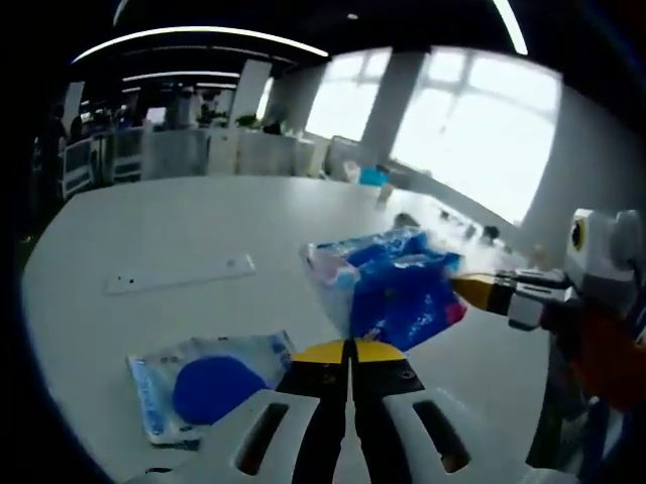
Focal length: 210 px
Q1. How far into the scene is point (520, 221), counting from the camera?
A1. Around 143.6 cm.

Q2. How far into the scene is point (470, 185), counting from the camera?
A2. Around 176.4 cm.

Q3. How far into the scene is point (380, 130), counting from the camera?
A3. Around 251.4 cm.

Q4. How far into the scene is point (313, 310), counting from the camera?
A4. Around 32.7 cm.

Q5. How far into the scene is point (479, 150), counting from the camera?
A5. Around 162.3 cm.

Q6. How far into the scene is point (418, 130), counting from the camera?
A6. Around 210.0 cm.

